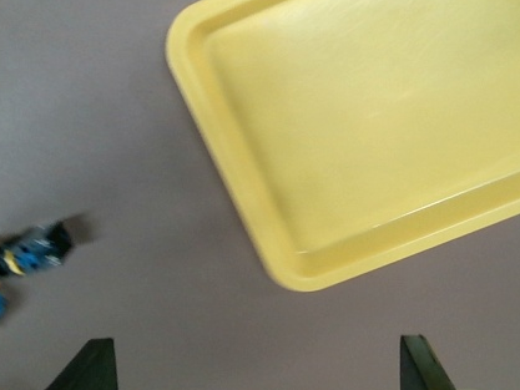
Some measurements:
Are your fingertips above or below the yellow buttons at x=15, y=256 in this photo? Below.
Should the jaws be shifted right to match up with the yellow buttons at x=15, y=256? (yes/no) No.
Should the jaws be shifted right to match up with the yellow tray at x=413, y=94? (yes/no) Yes.
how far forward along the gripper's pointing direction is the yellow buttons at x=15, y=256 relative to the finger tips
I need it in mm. ~249 mm.
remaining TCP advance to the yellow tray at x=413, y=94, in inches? ~10.2 in.
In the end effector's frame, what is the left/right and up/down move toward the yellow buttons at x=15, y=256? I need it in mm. Left by 225 mm; down by 43 mm.
